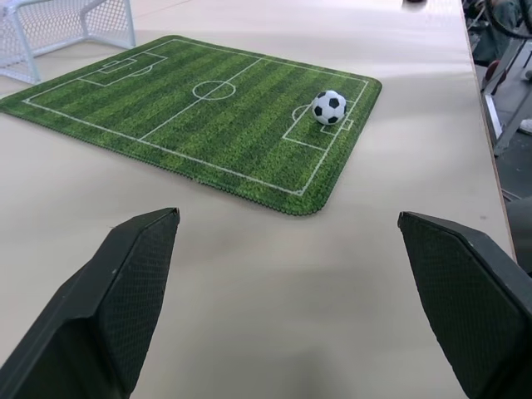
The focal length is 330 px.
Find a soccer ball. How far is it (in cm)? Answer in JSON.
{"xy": [329, 105], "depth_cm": 21.3}
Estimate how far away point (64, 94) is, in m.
0.238
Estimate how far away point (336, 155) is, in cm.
19.8
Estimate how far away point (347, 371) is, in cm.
10.5
